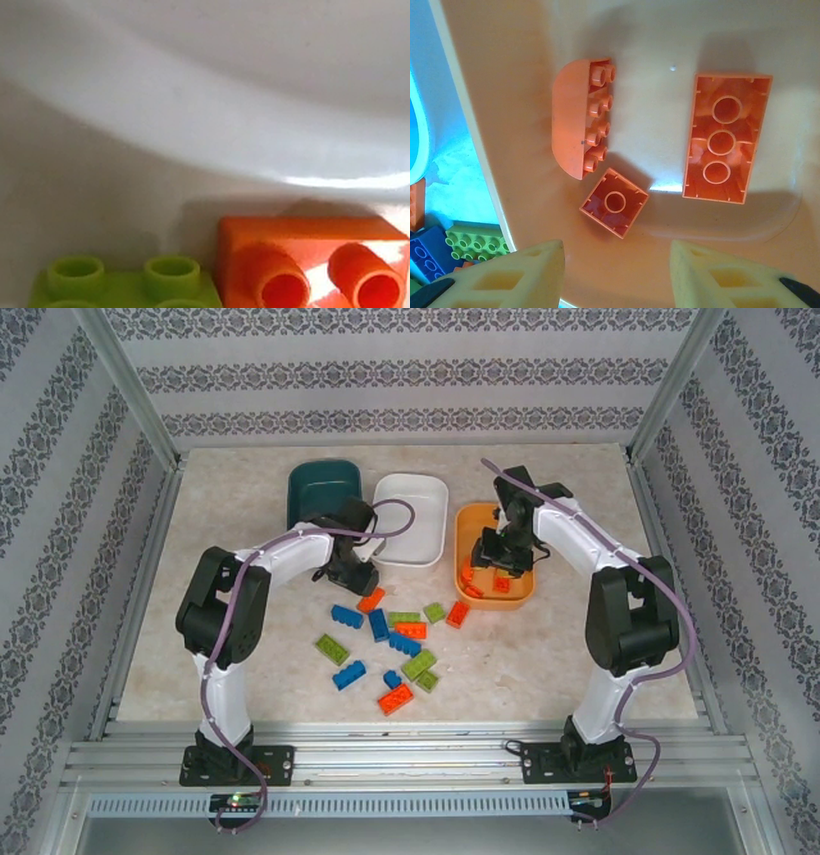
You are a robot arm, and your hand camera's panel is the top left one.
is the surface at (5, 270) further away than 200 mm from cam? No
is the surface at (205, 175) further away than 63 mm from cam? Yes
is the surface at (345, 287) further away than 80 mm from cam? Yes
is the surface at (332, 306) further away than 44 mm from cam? Yes
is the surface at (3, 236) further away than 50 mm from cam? Yes
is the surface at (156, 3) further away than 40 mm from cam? Yes
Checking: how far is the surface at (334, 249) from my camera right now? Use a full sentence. The distance from the camera to the surface at (334, 249) comes out to 101 mm.
